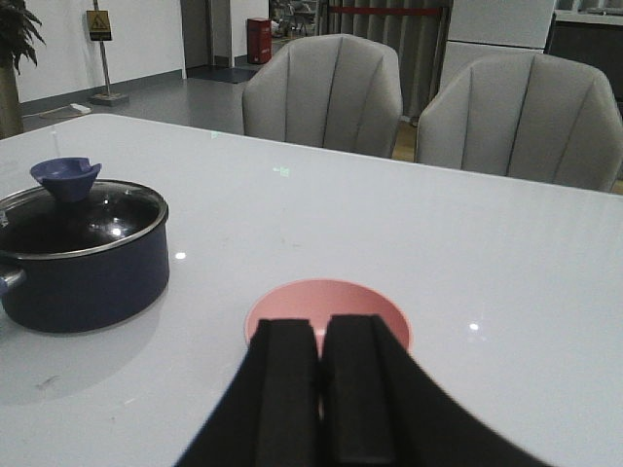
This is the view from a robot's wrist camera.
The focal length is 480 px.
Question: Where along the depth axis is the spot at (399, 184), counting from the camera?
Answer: 82.0 cm

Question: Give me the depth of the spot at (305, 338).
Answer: 10.4 cm

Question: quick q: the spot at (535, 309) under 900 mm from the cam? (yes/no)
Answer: yes

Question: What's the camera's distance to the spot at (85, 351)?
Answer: 43.1 cm

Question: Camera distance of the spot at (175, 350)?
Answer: 43.6 cm

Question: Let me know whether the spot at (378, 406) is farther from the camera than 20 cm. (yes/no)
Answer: no

